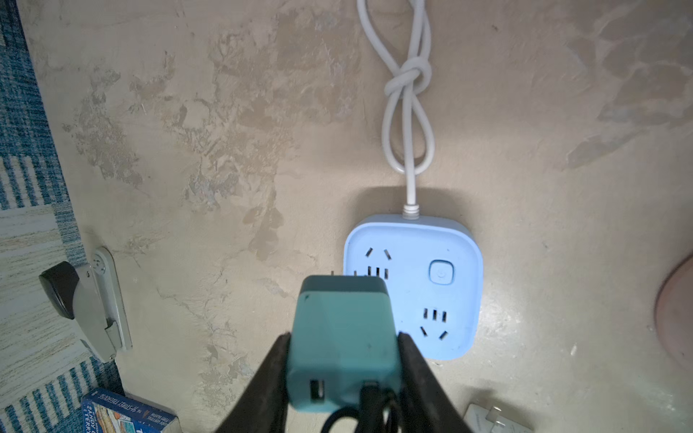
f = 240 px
Q1. What's the camera's distance to point <619, 128> in cm? Round it. Leave out the unit.
A1. 15

Q2. distance point <338, 337> and point <568, 297>
Measure in cm. Round it. Leave out the unit.
A2. 19

Q3. Find the depth of point <338, 337>. Measure in cm. Round it. Leave out the unit.
A3. 9

Q4. Straight-line distance, point <403, 176> to point <286, 145> in cm? Round it. Leave out the unit.
A4. 11

Q5. What depth would a depth sensor at the camera report for point <87, 253> in cm? Round it. Leave out the unit.
A5. 36

Q6. Distance between point <619, 128> and point <87, 253> please
Measure in cm. Round it. Leave out the unit.
A6. 59

Q7. How far away does point <286, 145> sit from the point where this was shot in cm? Round it. Leave out the unit.
A7. 22

Q8. what is distance of point <551, 331> to the camera
Measure in cm. Round it. Leave out the unit.
A8. 18

